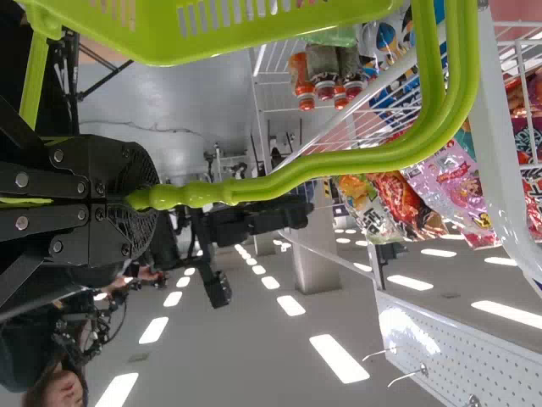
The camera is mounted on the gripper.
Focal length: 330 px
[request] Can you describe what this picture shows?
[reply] A black gripper holds the green handle of a plastic basket in a store, with colourful snack packets on white wire racks and rows of ceiling lights, all seen at a tilted angle.
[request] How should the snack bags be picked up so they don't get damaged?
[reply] Gently, without squeezing hard
[request] checking depth order, the spot at <169, 13> or the spot at <449, 132> nearer the camera?
[reply] the spot at <449, 132>
[request] Identify whichever of the handle located at <339, 164> and the spot at <166, 60> lies farther from the camera.
[reply] the spot at <166, 60>
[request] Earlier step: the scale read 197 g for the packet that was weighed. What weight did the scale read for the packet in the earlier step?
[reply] The scale read 197 g.
[request] Depth of the spot at <285, 173> from the viewer?
[reply] 15.4 centimeters
[request] what is distance between the handle located at <339, 164> and the spot at <285, 173>
[reply] 2.5 centimeters
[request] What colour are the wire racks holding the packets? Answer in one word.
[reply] White
